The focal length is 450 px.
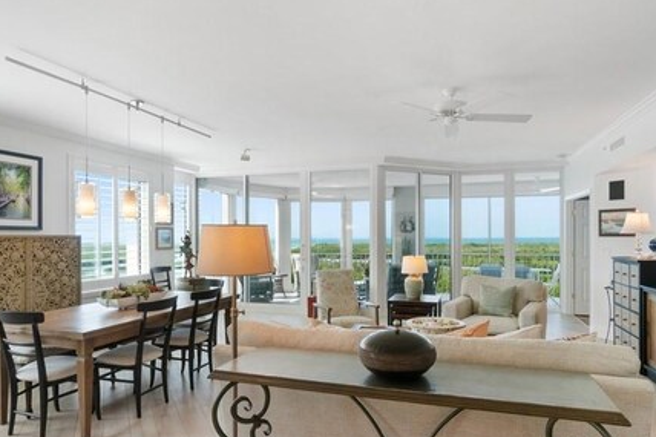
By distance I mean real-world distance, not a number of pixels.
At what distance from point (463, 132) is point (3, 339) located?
4.88 m

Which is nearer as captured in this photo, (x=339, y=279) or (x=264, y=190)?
(x=339, y=279)

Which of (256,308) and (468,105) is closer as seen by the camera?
(468,105)

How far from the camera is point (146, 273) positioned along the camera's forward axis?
6.53 meters

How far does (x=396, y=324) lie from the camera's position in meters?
2.07

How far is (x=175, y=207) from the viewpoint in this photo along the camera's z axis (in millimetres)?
7555

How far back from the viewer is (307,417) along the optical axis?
2.40 meters

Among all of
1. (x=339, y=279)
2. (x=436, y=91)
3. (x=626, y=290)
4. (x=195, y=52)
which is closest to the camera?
(x=195, y=52)

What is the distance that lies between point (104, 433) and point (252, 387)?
1406mm

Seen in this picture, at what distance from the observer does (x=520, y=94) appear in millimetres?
3962

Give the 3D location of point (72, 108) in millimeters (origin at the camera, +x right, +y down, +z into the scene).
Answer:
(-2427, -1040, 4454)

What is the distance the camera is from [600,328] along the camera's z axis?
585 cm

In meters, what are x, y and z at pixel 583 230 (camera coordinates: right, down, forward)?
(4.15, 0.21, 7.28)

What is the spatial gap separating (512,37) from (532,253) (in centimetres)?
564

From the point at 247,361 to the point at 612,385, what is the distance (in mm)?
1693

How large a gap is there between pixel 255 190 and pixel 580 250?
18.3 ft

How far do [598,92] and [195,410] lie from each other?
4.25 meters

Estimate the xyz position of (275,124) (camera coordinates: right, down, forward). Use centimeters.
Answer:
(-59, -104, 518)

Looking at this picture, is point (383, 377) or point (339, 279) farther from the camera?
point (339, 279)

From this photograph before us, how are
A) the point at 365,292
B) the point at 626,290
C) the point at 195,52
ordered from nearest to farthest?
the point at 195,52 < the point at 626,290 < the point at 365,292

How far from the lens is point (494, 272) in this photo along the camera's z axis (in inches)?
301

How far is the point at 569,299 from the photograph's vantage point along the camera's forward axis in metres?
7.32

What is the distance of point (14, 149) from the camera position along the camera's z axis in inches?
194
